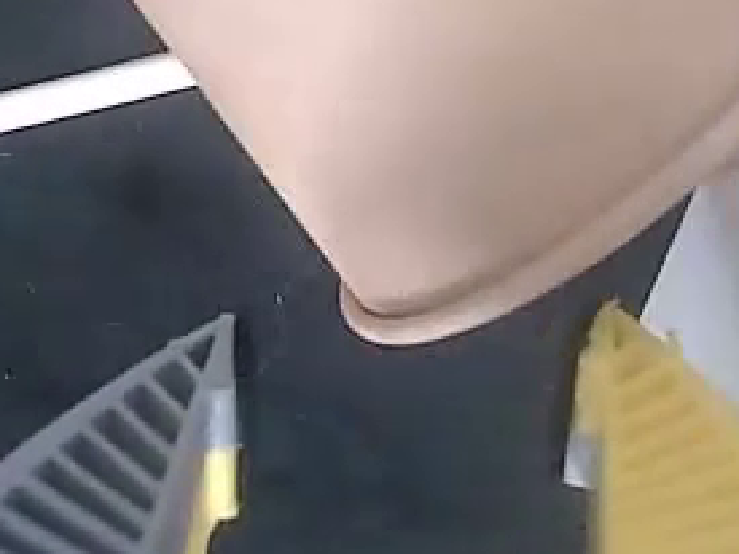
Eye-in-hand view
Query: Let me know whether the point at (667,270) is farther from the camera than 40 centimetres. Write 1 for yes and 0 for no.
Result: 0
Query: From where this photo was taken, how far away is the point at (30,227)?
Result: About 20.4 centimetres from the camera.
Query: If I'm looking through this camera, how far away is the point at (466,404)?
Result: Roughly 21.3 centimetres from the viewpoint.
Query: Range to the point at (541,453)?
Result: Around 21.7 centimetres.
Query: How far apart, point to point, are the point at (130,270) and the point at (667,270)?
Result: Roughly 9.0 centimetres in a straight line.
